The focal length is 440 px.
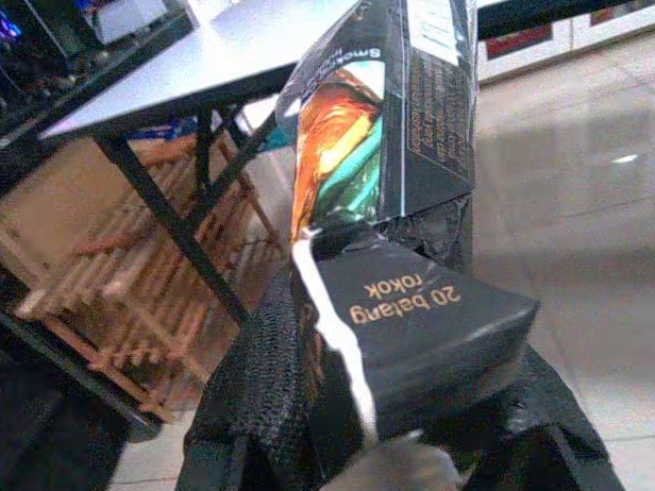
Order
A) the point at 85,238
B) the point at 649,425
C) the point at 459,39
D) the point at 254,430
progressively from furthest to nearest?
the point at 85,238 > the point at 649,425 > the point at 459,39 > the point at 254,430

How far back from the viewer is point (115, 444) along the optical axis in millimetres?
970

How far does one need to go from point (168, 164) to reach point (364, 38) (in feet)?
3.404

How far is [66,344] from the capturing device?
850 millimetres

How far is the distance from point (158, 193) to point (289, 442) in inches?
28.01

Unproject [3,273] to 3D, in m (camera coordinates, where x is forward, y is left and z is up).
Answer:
(0.809, 0.603, -0.053)

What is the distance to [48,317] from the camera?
805 millimetres

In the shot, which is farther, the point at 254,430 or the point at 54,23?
the point at 54,23

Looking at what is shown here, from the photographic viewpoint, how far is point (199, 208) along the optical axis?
0.790 meters

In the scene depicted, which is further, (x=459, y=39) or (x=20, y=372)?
(x=20, y=372)

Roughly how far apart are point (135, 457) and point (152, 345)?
319 millimetres

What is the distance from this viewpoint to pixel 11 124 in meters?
0.921

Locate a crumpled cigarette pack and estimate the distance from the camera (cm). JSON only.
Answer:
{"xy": [385, 139], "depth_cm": 7.5}

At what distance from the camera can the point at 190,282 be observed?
96.9 centimetres

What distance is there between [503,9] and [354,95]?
11.90 inches

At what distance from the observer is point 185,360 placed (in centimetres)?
83.4

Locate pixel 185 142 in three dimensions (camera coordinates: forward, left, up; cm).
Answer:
(106.1, 34.6, 25.0)

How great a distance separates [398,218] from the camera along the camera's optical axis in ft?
0.223
